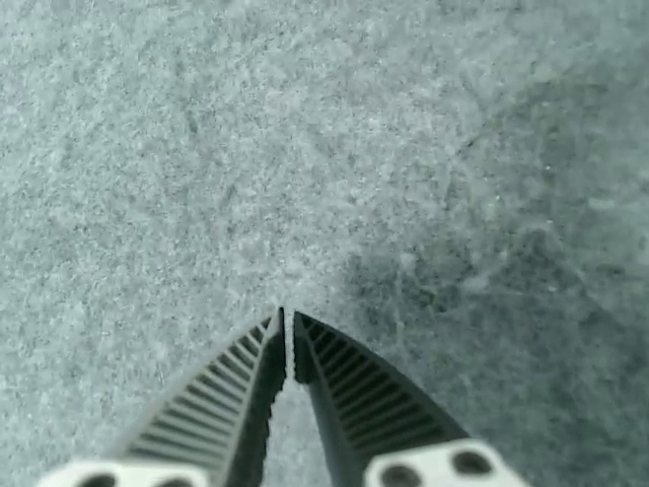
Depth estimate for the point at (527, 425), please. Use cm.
Approximately 12.5cm.

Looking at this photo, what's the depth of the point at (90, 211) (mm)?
Approximately 191mm.

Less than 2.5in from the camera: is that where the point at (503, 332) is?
No.

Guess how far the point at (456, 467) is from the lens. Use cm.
Approximately 7.3cm.

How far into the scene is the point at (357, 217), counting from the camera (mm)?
Approximately 152mm.

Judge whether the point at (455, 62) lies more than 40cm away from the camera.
No.

